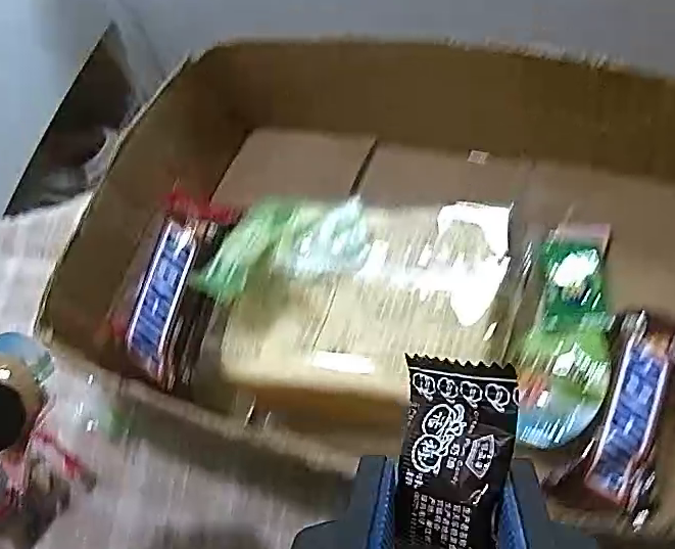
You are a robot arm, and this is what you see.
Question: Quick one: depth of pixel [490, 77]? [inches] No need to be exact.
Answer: Roughly 10 in.

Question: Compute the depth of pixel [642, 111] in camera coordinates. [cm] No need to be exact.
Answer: Roughly 23 cm.

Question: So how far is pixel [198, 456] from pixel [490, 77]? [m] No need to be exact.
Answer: Roughly 0.21 m.

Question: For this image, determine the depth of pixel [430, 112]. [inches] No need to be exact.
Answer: Roughly 11 in.

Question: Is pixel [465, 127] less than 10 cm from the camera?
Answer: Nope.

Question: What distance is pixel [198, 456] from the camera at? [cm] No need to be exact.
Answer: Roughly 26 cm.

